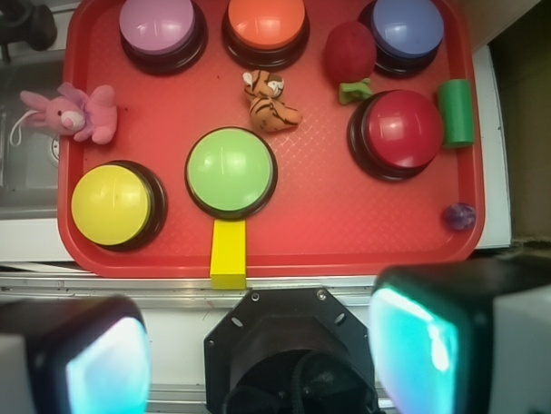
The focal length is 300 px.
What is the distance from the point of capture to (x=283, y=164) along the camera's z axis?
28.9cm

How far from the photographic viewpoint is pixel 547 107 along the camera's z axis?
0.882 feet

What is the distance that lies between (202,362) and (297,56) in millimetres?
307

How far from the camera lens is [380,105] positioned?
0.26 meters

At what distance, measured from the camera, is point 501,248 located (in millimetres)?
307

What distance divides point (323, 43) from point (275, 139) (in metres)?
0.11

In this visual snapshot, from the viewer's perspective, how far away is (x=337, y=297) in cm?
27.8

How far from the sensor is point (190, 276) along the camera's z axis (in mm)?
276

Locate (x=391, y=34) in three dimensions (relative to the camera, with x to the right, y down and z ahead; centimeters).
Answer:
(10.7, -15.7, 26.9)

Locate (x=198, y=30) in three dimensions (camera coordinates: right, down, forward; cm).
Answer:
(-7.2, -16.7, 27.3)

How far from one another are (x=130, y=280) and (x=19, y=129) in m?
0.19

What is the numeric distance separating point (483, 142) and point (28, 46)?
0.50 m

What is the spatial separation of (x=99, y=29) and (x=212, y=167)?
20.0cm

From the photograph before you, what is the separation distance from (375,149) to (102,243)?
253 millimetres

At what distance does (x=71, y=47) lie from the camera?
27.2 cm

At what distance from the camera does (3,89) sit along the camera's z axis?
0.914 feet

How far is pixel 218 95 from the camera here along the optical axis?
290 mm

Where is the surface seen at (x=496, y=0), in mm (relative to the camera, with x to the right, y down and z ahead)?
(202, -187, 249)
